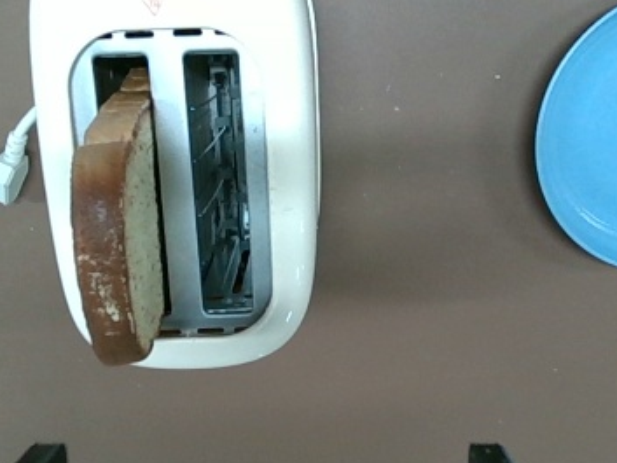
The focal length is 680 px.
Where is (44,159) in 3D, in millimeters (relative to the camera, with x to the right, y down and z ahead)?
(-126, -34, 323)

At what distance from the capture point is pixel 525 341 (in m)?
0.526

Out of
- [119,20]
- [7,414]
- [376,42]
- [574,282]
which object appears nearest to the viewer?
[119,20]

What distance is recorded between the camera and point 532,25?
1.490ft

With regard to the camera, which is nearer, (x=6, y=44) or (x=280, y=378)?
(x=6, y=44)

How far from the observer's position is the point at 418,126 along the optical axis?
475 millimetres

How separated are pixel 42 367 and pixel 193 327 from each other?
0.244 meters

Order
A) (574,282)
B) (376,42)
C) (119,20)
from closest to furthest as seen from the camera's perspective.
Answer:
1. (119,20)
2. (376,42)
3. (574,282)

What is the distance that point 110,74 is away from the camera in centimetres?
32.4

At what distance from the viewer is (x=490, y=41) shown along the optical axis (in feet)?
1.500

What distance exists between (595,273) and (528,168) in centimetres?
9.9

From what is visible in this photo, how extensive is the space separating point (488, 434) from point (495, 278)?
0.439 feet

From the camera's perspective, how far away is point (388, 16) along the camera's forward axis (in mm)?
453

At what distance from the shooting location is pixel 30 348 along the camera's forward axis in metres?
0.528

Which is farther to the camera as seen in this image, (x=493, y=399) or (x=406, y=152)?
(x=493, y=399)

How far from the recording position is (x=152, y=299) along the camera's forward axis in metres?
0.317

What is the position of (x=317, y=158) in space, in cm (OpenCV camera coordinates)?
(0.4, -3.7, 34.1)

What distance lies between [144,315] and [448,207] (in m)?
0.270

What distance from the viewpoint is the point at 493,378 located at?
21.06 inches

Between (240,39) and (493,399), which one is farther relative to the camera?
(493,399)

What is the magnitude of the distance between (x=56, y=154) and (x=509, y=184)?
1.028 feet

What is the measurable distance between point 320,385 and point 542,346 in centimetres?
17.5

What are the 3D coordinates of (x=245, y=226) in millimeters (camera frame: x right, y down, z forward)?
(-31, -3, 339)
